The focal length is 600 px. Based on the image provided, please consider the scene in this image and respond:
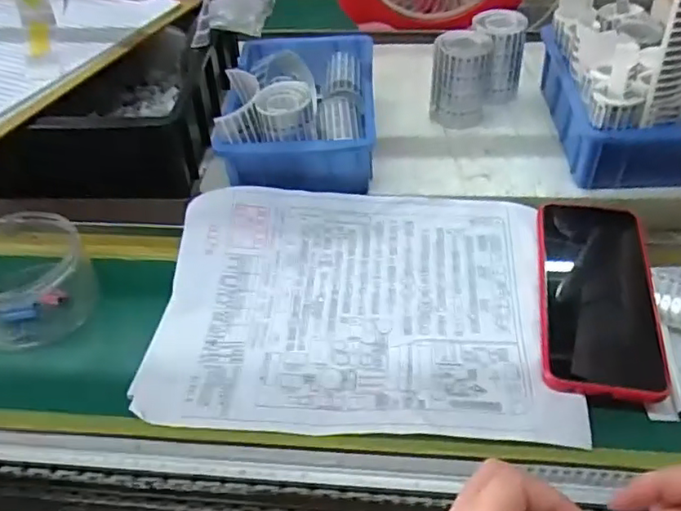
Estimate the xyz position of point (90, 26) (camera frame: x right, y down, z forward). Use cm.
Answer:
(-23.7, -21.7, 57.1)

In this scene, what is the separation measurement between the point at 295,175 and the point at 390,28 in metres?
0.390

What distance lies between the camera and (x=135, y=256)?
0.531 meters

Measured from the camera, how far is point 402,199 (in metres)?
0.505

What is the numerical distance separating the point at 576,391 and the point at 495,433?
0.203 feet

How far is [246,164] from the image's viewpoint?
19.70 inches

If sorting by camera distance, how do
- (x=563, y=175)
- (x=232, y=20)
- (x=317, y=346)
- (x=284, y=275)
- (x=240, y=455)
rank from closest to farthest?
1. (x=240, y=455)
2. (x=317, y=346)
3. (x=284, y=275)
4. (x=563, y=175)
5. (x=232, y=20)

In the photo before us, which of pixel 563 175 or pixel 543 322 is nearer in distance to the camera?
pixel 543 322

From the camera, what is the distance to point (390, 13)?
788 mm

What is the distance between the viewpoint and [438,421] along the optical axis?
37.6cm

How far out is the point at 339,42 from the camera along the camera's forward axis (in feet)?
1.994

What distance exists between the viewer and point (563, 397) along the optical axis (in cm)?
38.5

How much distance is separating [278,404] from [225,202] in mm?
182

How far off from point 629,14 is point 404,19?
31.5 centimetres

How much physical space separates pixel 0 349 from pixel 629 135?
52.2 centimetres

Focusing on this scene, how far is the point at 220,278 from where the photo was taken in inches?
18.66

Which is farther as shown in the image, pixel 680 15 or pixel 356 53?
pixel 356 53

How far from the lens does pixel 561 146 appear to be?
0.551 metres

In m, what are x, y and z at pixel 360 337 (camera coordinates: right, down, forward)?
(0.014, 0.059, 0.431)

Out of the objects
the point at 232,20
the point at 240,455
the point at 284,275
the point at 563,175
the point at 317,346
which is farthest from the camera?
the point at 232,20

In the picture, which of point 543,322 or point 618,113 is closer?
point 543,322

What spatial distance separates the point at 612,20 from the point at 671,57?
0.481 ft

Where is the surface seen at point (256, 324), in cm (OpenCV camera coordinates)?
(-6.2, 5.1, 44.7)
